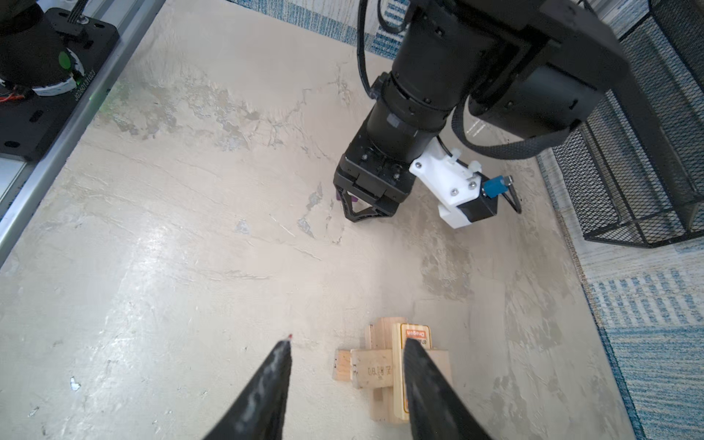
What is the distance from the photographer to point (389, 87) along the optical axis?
0.606 feet

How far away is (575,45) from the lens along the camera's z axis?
0.138m

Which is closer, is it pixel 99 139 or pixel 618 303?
pixel 99 139

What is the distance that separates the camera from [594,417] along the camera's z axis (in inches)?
12.53

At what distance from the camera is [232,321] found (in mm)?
240

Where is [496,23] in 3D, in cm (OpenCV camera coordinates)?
(8.3, -10.0, 13.7)

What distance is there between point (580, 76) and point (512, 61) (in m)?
0.042

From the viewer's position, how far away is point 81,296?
21.4cm

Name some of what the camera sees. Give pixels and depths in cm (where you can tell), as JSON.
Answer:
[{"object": "stamped block", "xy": [371, 369], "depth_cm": 19.2}, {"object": "top printed block", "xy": [417, 334]}]

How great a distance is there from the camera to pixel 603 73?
0.146 m

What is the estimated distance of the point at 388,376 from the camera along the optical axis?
19.4cm

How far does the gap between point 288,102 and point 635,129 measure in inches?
20.60

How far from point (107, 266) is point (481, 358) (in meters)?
0.409

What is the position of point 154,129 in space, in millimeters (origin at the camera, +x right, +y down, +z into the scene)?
(-227, -95, 291)

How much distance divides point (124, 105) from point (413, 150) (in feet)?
1.105

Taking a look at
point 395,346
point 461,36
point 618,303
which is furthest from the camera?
point 618,303

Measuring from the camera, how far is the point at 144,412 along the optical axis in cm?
19.8

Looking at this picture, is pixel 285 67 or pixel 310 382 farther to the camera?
pixel 285 67
